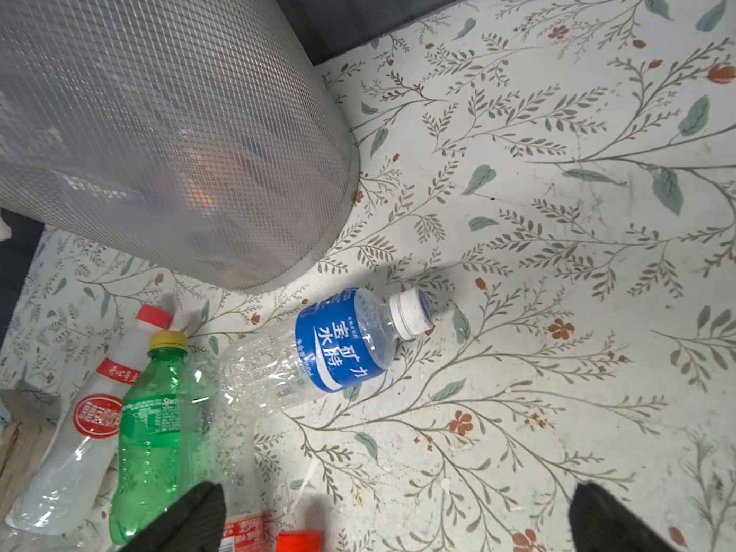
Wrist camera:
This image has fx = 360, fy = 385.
Project the fingertip-to-blue-labelled bottle at [306, 358] vector onto the approach axis: how long is it?
Answer:
13.8 cm
Which way to the blue-labelled bottle at [306, 358] from the tool tip, left or right?
Answer:
left
